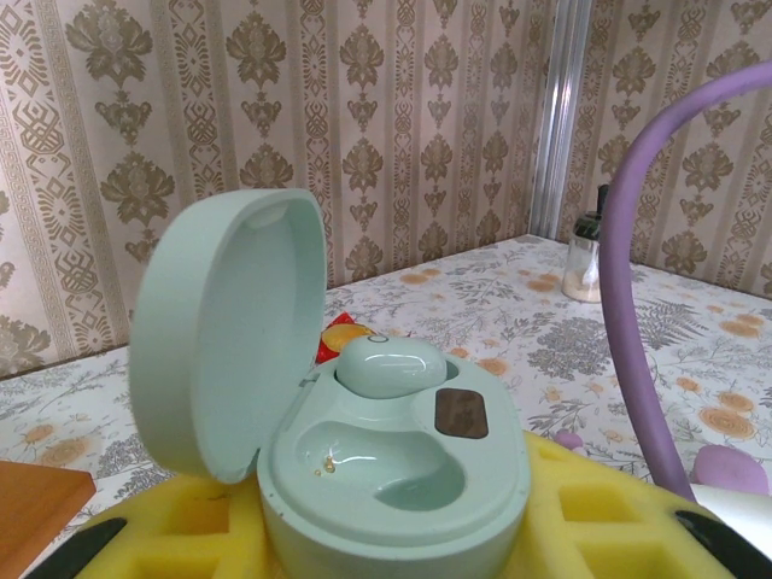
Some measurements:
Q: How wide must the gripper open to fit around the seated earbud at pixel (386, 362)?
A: The seated earbud at pixel (386, 362): about 1.1 cm.
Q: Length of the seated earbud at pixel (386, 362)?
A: That's around 2.1 cm.
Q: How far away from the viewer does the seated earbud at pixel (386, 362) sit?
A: About 8.5 cm.
